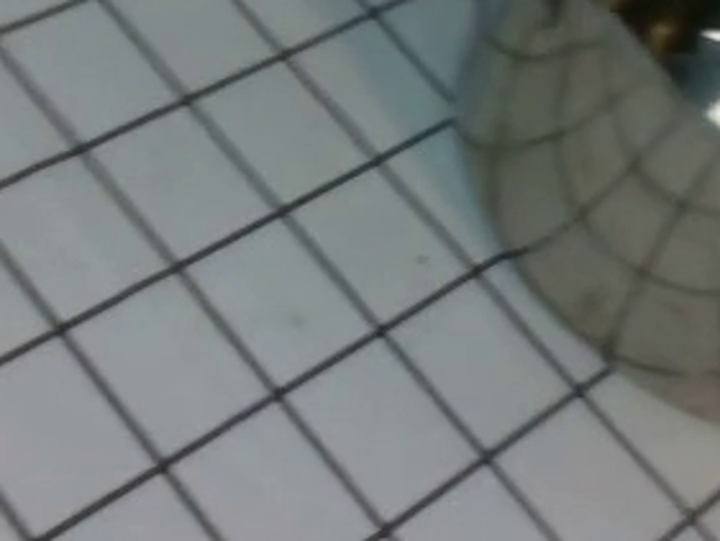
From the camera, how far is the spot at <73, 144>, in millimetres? 470 millimetres.
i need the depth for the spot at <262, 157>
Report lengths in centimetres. 49 centimetres.
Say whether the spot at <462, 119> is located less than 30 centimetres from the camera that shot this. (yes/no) No.
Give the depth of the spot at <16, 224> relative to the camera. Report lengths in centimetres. 45 centimetres.
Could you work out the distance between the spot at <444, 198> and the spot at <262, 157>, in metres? 0.06 metres.
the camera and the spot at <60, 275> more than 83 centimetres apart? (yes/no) No.
